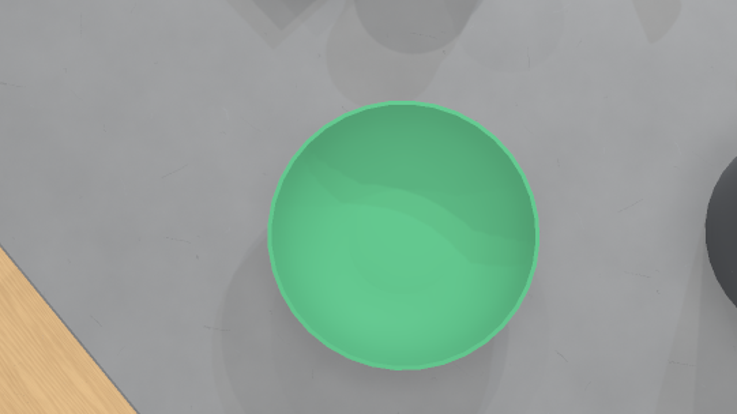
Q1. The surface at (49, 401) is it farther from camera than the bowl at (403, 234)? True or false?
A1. True

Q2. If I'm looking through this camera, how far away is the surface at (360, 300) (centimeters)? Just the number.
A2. 95.6

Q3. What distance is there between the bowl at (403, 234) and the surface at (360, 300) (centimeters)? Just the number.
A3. 5.9

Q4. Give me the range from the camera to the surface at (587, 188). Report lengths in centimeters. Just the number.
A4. 97.5

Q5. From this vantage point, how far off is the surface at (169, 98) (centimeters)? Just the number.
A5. 98.5

